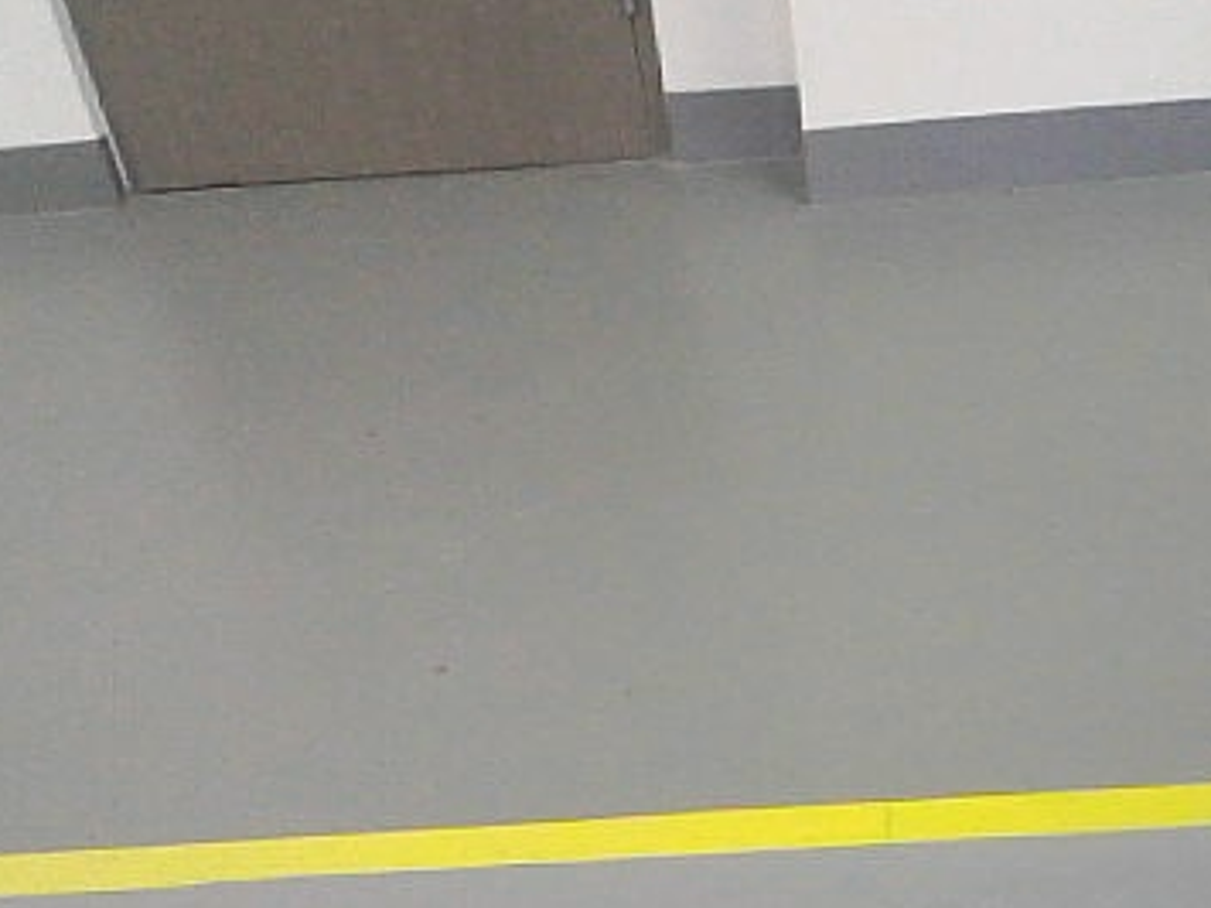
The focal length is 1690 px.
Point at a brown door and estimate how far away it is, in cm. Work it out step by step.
Position in the image: (359, 39)
Opposite edges: (80, 51), (656, 51)
Span in pixels = 656 - 80 = 576 px
Actual span: about 95.0 cm
Depth = focal length * actual span / span in pixels = 1690 * 95.0 / 576 = 278.7 cm
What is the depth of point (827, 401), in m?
2.112
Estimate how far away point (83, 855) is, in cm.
153.1
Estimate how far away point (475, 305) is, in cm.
244.7
